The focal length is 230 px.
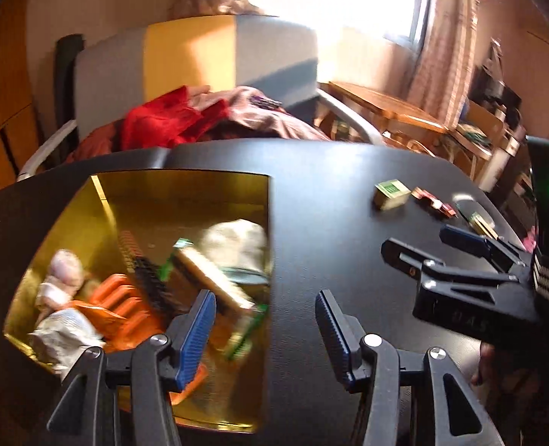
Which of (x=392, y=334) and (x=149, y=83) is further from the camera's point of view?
(x=149, y=83)

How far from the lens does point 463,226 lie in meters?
0.377

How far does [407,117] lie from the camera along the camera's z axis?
842 millimetres

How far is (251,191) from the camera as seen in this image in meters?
0.308

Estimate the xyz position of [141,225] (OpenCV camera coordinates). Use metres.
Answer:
(-0.180, 0.001, 0.281)

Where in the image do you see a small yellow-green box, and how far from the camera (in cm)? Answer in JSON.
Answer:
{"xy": [392, 193], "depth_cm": 35.6}

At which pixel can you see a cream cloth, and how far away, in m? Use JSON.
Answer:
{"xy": [236, 244], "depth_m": 0.219}

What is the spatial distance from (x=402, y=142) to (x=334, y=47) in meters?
0.670

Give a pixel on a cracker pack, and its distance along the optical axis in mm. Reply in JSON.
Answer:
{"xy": [212, 279], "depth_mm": 180}

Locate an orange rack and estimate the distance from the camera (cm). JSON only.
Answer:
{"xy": [118, 301], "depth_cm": 16.9}

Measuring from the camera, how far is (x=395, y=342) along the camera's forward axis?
0.207 meters

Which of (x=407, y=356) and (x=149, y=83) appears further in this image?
(x=149, y=83)

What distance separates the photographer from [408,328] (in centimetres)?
21.9

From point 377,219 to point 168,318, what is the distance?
0.321m

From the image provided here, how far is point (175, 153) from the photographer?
1.424 feet

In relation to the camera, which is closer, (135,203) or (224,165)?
(135,203)

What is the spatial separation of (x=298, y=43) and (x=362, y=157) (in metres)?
0.688

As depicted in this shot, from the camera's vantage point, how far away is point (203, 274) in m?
0.183

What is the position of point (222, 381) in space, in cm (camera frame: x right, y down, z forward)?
(-4.3, 13.4, 16.2)

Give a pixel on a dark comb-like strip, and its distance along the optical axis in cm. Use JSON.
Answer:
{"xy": [148, 282], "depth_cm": 18.2}

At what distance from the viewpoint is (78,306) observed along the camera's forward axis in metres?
0.126

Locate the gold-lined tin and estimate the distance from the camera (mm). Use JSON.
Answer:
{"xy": [179, 183], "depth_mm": 299}

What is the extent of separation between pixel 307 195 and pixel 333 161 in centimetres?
14.4
